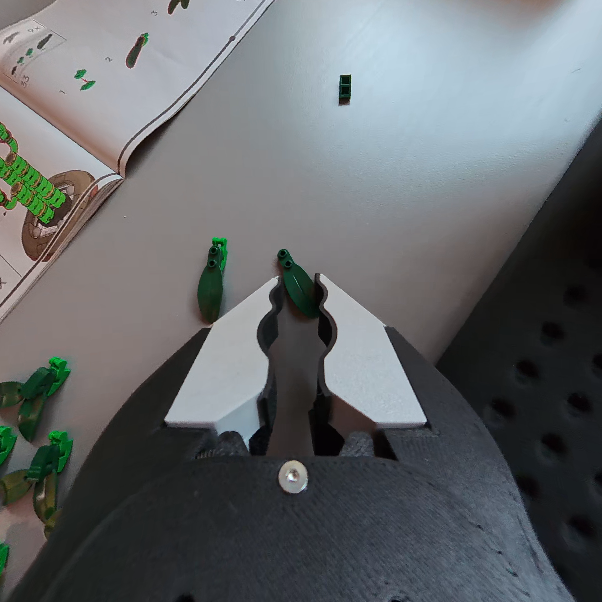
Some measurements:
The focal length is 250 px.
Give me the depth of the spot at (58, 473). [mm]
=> about 152 mm
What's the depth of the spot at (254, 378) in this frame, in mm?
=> about 75 mm
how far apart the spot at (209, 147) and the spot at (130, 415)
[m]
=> about 0.183 m
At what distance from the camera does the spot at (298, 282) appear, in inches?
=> about 6.0 in
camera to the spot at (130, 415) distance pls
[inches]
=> about 2.6 in
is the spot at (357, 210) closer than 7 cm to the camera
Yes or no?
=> no
